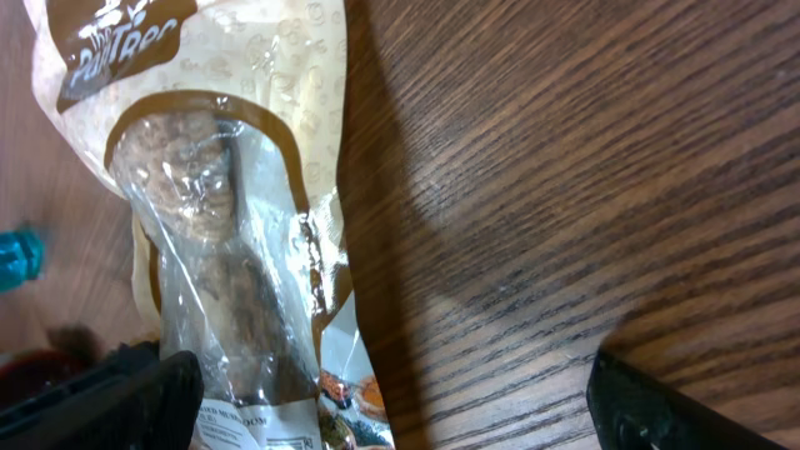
I'm trying to figure out where the bottle is compared to the tips of the gripper fingers. Can you give me x, y, z in cm? The axes follow the camera: x right, y down, z forward.
=> (-26.0, -2.1, 18.3)
Please determine the vector pointing from the gripper's fingertips to the packet, with components in cm along the camera axes (x right, y down, z forward).
=> (-5.7, -7.3, 1.7)
